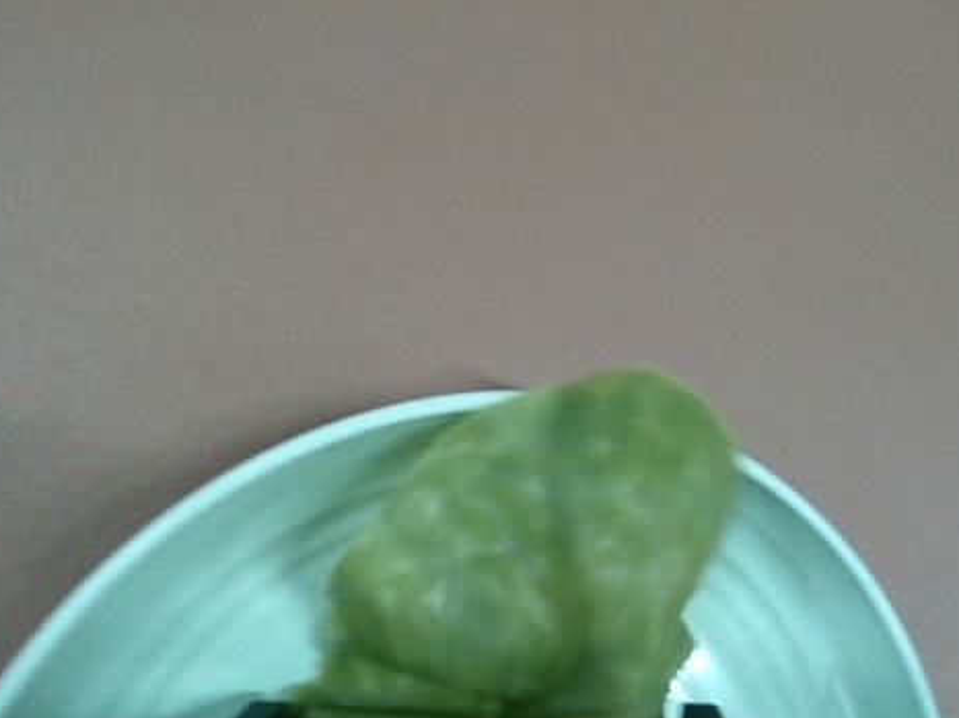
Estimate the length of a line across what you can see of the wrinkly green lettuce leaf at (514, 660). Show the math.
True span: about 6.1 cm
Edge pixels: (324, 634), (666, 681)
Apparent span = sqrt((666 - 324)^2 + (681 - 634)^2) = 345 px
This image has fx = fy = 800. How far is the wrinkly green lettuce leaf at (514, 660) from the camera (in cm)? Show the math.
Depth = focal length * true span / apparent span = 800 * 6.1 / 345 = 14.1 cm
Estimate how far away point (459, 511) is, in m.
0.137
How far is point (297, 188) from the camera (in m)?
0.156
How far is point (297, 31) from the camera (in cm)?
15.9
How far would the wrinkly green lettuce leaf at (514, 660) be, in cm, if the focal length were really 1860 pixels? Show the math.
Depth = focal length * true span / apparent span = 1860 * 6.1 / 345 = 32.9 cm
